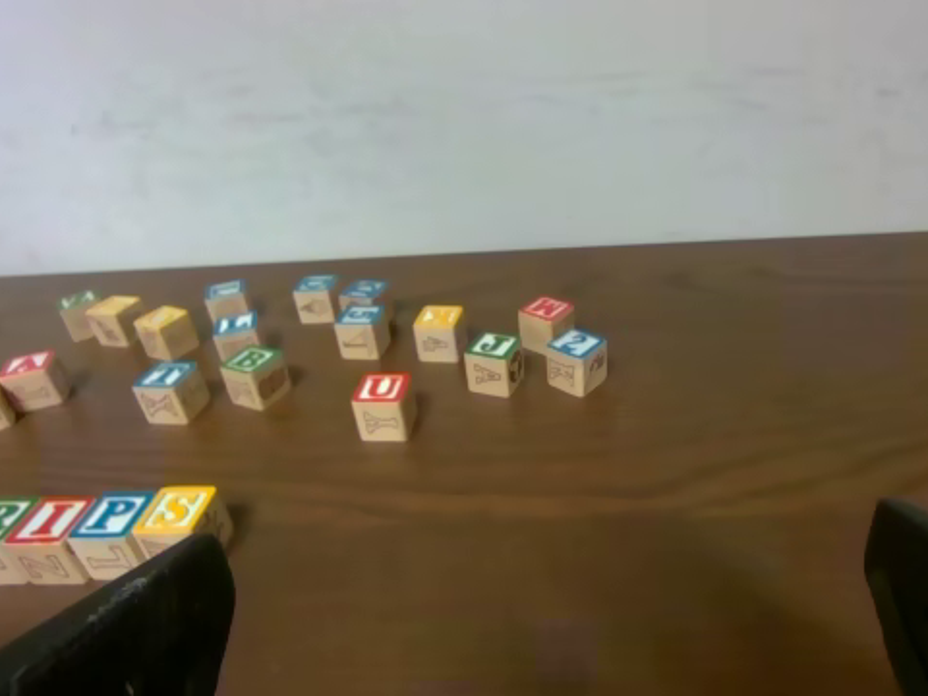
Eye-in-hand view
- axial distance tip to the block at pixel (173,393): 275mm
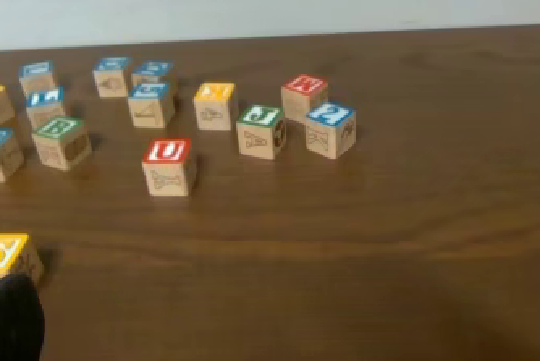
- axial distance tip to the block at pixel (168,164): 250mm
